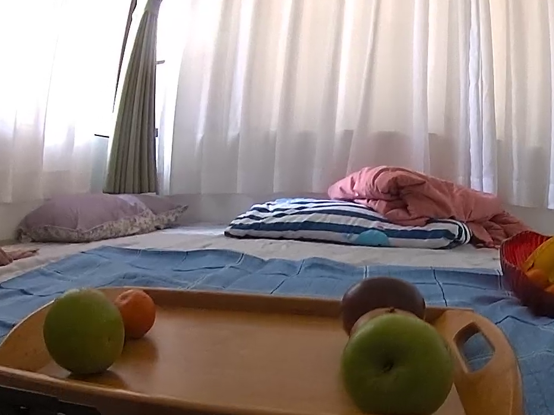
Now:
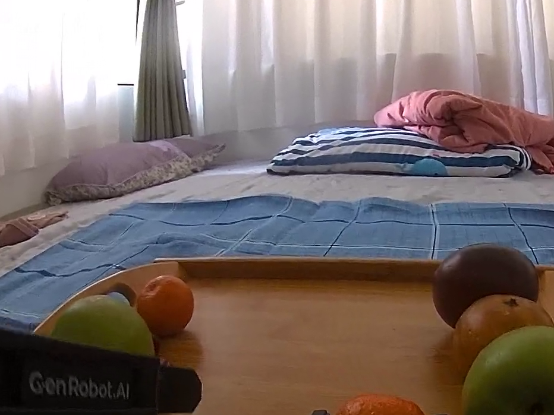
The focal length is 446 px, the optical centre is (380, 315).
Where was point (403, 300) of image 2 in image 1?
[323, 327]
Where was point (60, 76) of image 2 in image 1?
[44, 117]
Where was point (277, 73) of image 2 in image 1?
[241, 142]
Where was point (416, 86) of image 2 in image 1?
[369, 162]
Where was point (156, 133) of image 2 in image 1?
[124, 186]
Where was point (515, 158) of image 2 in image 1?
[454, 232]
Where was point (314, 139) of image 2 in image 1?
[270, 207]
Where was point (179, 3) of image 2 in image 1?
[160, 62]
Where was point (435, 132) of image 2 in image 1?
[381, 205]
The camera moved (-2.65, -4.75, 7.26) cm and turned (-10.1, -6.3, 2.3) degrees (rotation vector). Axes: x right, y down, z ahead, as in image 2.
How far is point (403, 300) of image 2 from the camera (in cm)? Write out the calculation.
In image 1: (323, 327)
Lens distortion: small
Corrected for the turn = (323, 327) rotated by (10.1, 6.3, -2.3) degrees = (371, 249)
Parallax in y = 249 - 300 = -51 px
Pixels from centre = 249 - 315 = -66 px
Depth = (focal length · move down - pixels from centre · move ahead) / parallax = (446 · (-4.75) - (-66) · 7.26) / (-51) = (-2118.5 - (-479.16)) / (-51) = -1639.34 / (-51) = 32.1 cm
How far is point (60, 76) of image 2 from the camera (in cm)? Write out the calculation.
In image 1: (44, 117)
Lens distortion: too large to triangulate
Depth by eye ≈ 103.5 cm
